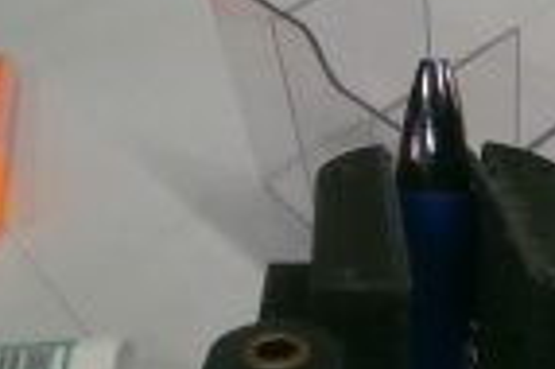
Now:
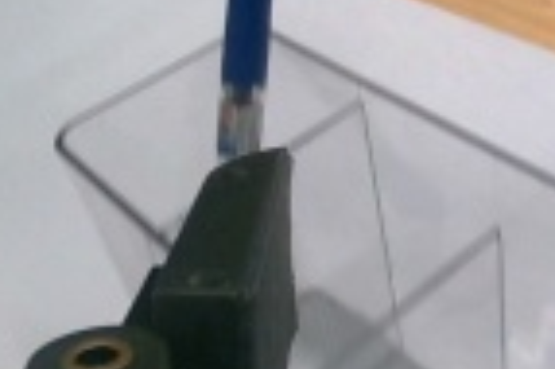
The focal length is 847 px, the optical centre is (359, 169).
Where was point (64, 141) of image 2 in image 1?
out of view
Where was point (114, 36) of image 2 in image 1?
out of view
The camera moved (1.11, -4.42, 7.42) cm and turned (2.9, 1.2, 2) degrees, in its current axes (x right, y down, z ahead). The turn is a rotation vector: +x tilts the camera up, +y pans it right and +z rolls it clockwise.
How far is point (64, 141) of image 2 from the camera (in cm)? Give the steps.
Match in image 1: out of view, so can't triangulate
Depth ≈ 19.3 cm
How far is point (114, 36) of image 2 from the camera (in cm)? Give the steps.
Match in image 1: out of view, so can't triangulate
Depth ≈ 43.2 cm
